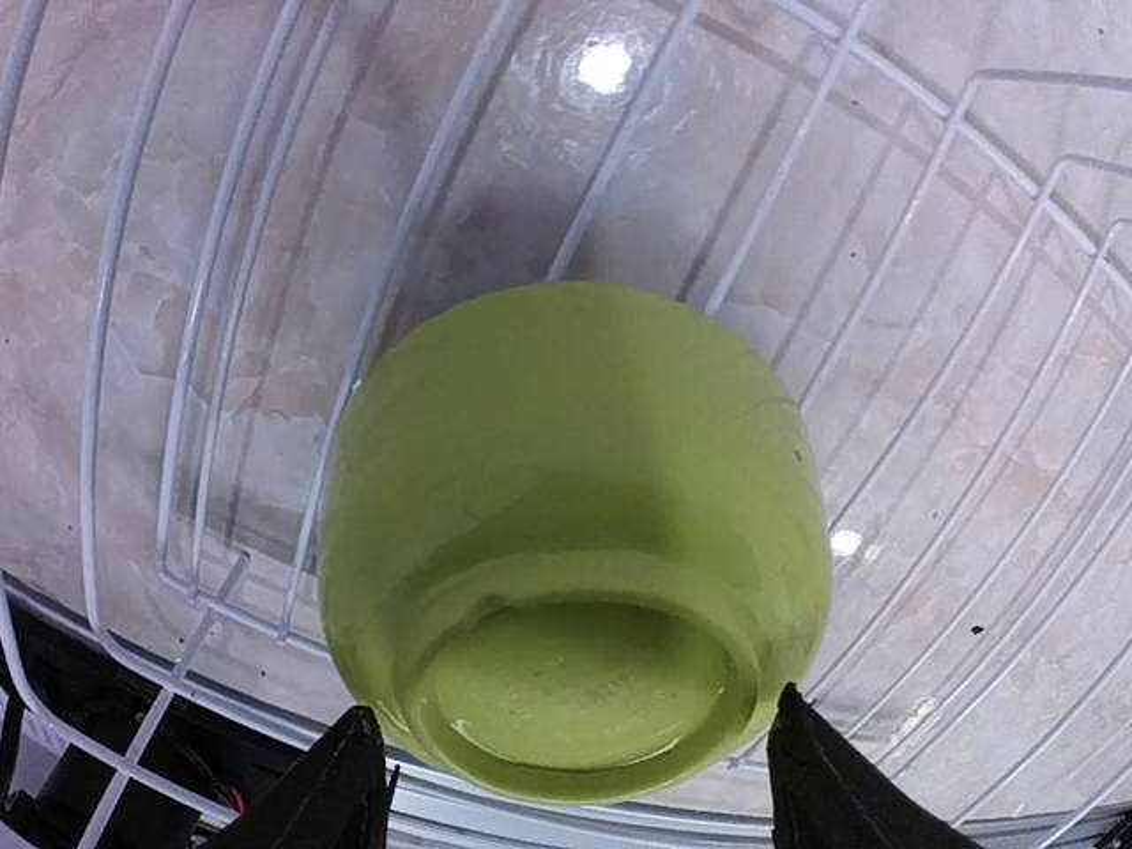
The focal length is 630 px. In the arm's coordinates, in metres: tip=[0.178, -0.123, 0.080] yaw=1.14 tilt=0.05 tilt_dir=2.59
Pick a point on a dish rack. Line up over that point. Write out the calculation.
Dish rack: at (443, 812)
Spot straight below the gripper: (575, 727)
Error right in the image ≈ -0.057 m
Error up in the image ≈ -0.155 m
Image right, in the arm's axes = (cos(yaw), sin(yaw)) = (cos(1.14), sin(1.14)) = (0.418, 0.909)
Image up, in the arm's axes = (-sin(yaw), cos(yaw)) = (-0.909, 0.418)
Move = error right × image right + error up × image up = -0.057 × (0.418, 0.909) + (-0.155) × (-0.909, 0.418) = (0.117, -0.117) m
Goal = tip + move = (0.178, -0.123) + (0.117, -0.117) = (0.295, -0.240) m
Distance to move = √(0.117² + (-0.117)²) = 0.165 m
Lined up to begin with (within 0.02 m)? 0.165 ≥ 0.02, so no
